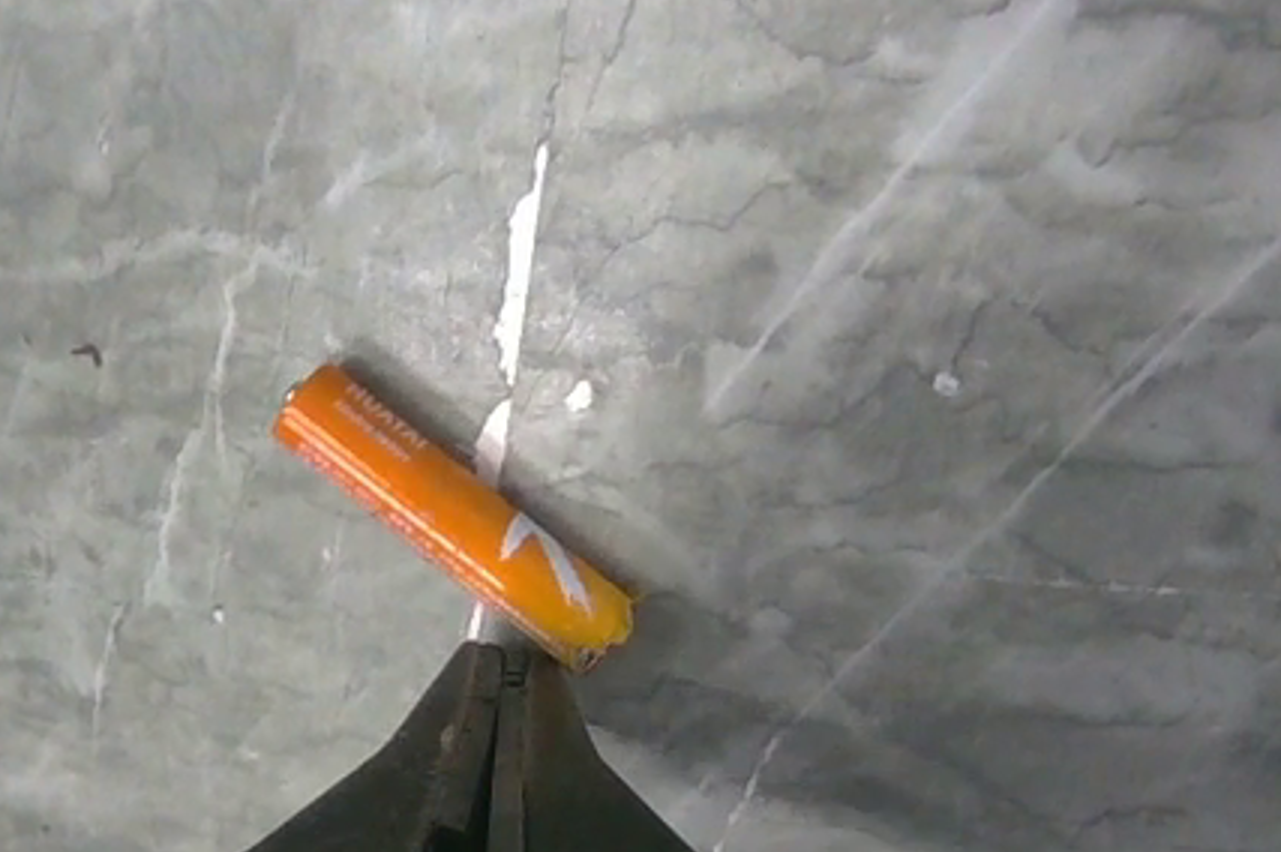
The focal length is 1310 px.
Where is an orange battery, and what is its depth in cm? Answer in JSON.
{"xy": [490, 547], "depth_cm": 14.0}
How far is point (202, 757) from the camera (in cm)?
17.6
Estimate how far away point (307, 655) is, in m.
0.162
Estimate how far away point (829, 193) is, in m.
0.119
